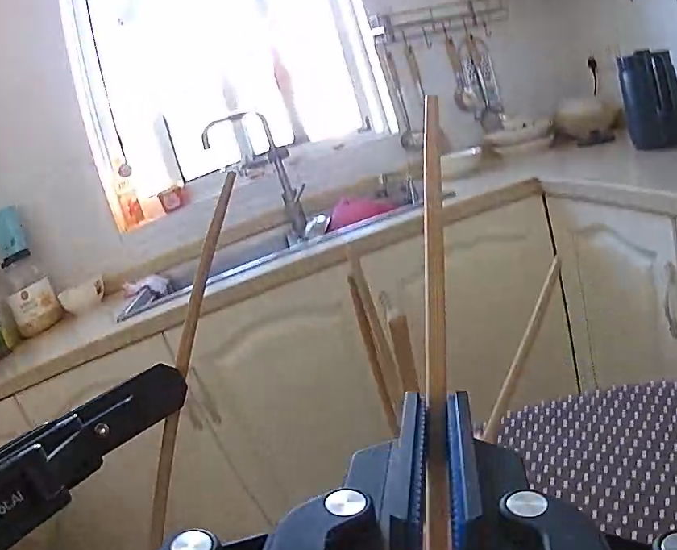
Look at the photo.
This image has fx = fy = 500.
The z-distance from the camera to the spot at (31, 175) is 130.4 centimeters.
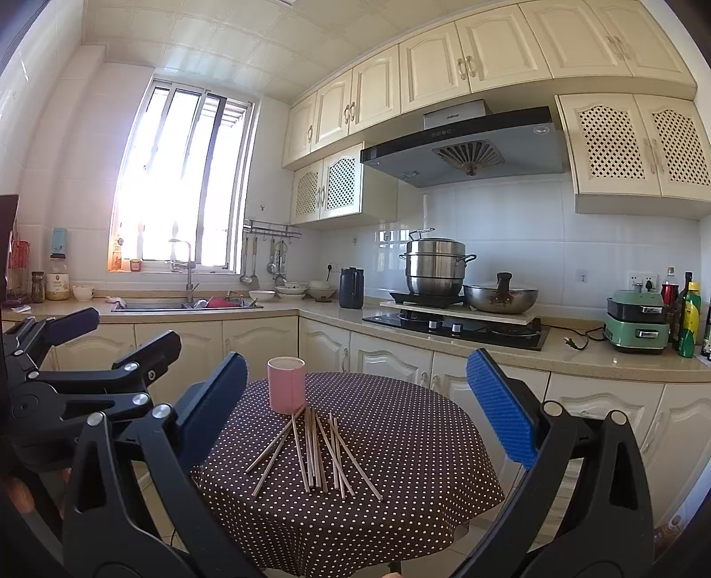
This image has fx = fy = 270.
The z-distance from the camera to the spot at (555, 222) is 100.4 centimeters.
